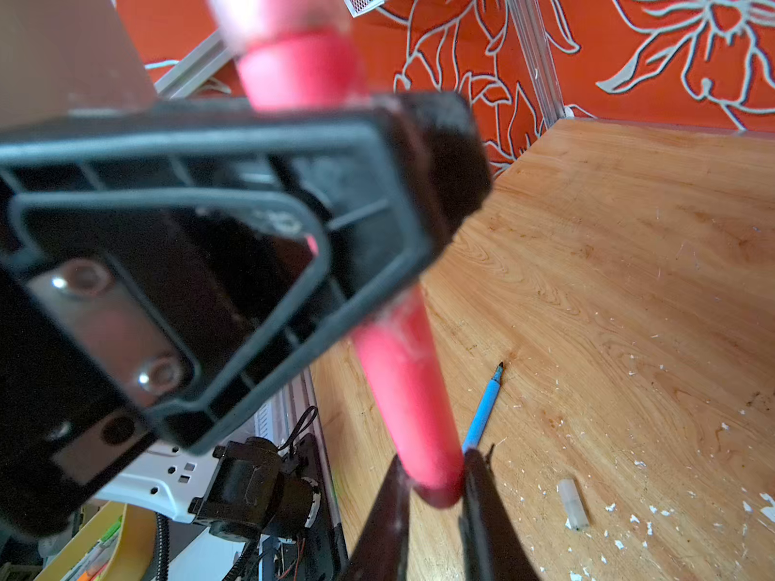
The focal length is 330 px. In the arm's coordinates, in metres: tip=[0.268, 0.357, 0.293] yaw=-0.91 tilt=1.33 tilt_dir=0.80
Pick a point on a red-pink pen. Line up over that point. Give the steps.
Red-pink pen: at (300, 25)
Going straight down, the gripper lands at: (432, 466)
Offset right in the image ~ 0.032 m (measured in the arm's xy plane; from this camera angle, the point appears left of the landing spot)
Offset up in the image ~ 0.021 m
Image right, in the arm's axes = (cos(yaw), sin(yaw)) = (cos(-0.91), sin(-0.91)) = (0.614, -0.790)
Image up, in the arm's axes = (-sin(yaw), cos(yaw)) = (0.790, 0.614)
Move = offset right * image right + offset up * image up = 0.032 * (0.614, -0.790) + 0.021 * (0.790, 0.614) = (0.036, -0.012) m
Goal = tip + move = (0.268, 0.357) + (0.036, -0.012) = (0.304, 0.345) m
Length of the move = sqrt(0.036**2 + (-0.012)**2) = 0.038 m
Lined up before the move (within 0.02 m)? 0.038 >= 0.02, so no
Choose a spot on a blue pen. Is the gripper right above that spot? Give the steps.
Blue pen: at (487, 402)
Going straight down, the gripper lands at: (432, 466)
Offset right in the image ~ -0.076 m (measured in the arm's xy plane; from this camera angle, the point appears right of the landing spot)
Offset up in the image ~ 0.159 m
Image right, in the arm's axes = (cos(yaw), sin(yaw)) = (cos(-0.91), sin(-0.91)) = (0.614, -0.790)
Image up, in the arm's axes = (-sin(yaw), cos(yaw)) = (0.790, 0.614)
Move = offset right * image right + offset up * image up = -0.076 * (0.614, -0.790) + 0.159 * (0.790, 0.614) = (0.079, 0.158) m
Goal = tip + move = (0.268, 0.357) + (0.079, 0.158) = (0.347, 0.515) m
Length of the move = sqrt(0.079**2 + 0.158**2) = 0.177 m
Lined up (within 0.02 m)? 0.177 >= 0.02, so no
